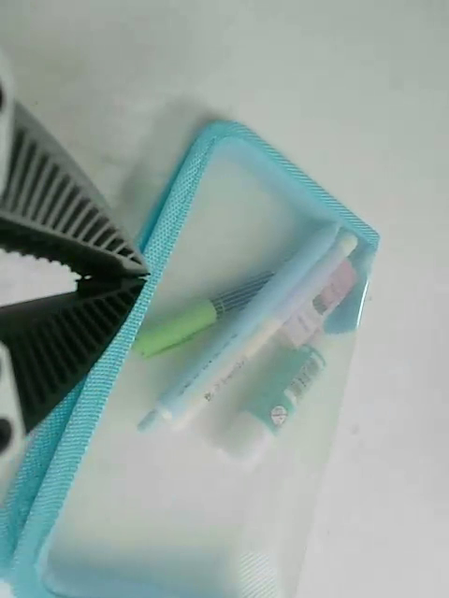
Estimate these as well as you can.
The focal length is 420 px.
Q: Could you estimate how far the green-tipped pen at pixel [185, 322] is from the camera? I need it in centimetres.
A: Approximately 20.7 centimetres.
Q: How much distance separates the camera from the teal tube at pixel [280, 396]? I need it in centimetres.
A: Approximately 23.0 centimetres.
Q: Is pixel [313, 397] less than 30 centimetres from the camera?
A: Yes.
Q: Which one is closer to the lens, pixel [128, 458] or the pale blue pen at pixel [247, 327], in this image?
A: Pixel [128, 458].
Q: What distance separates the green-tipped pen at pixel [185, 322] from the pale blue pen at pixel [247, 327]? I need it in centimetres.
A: Approximately 3.5 centimetres.
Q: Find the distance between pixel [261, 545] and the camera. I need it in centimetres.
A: Approximately 21.8 centimetres.
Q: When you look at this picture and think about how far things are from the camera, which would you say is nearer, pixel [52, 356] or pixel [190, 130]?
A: Pixel [52, 356].
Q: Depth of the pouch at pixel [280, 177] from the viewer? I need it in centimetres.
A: Approximately 25.4 centimetres.
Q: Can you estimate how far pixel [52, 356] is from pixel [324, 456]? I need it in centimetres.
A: Approximately 19.7 centimetres.
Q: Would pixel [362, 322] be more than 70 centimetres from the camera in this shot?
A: No.
